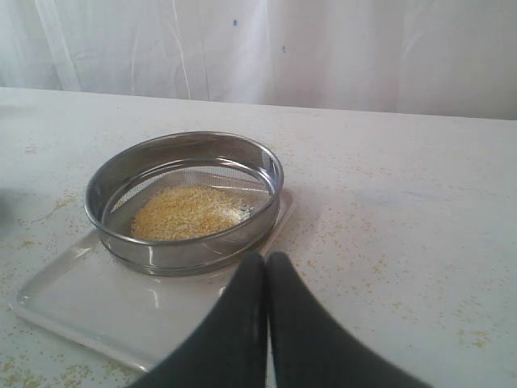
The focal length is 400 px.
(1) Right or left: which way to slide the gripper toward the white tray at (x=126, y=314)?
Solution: left
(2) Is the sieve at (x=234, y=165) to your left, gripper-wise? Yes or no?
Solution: yes
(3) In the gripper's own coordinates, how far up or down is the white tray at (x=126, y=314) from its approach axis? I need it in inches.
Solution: 6.0 down
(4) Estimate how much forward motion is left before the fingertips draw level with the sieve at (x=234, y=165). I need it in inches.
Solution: 14.9
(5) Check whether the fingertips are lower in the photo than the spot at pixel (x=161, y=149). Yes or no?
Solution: yes
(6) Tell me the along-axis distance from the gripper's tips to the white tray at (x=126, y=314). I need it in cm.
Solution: 17.7
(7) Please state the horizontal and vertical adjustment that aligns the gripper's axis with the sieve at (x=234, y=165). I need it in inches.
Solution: 1.0 left and 3.5 down
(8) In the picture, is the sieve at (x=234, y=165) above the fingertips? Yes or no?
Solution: yes
